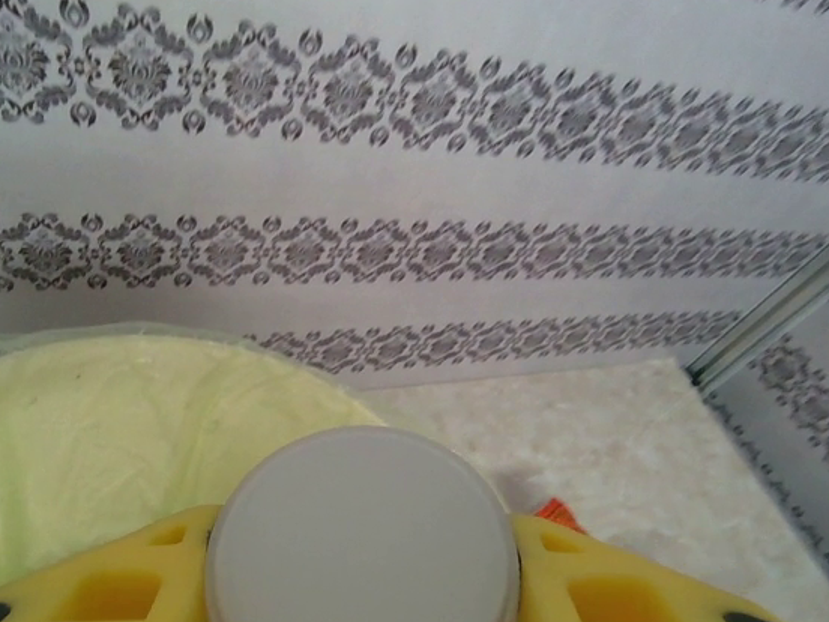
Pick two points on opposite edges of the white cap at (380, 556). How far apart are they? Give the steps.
Real span ≈ 3.9 cm
Edges: (208, 556), (517, 556)
Span in the image = 517 - 208 = 309 px
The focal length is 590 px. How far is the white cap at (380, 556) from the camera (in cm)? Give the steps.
Depth = focal length × real span / span in the image = 590 × 3.9 / 309 = 7.4 cm
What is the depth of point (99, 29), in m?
0.29
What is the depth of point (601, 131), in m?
0.44
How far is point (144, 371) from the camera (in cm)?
27.0
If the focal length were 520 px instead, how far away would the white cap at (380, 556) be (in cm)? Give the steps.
Depth = focal length × real span / span in the image = 520 × 3.9 / 309 = 6.6 cm
